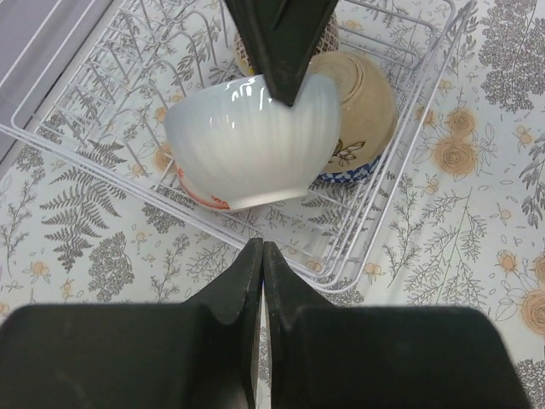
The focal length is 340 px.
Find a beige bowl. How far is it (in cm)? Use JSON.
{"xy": [366, 94], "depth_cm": 27.4}
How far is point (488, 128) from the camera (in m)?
0.361
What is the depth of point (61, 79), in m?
0.429
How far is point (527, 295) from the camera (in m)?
0.318
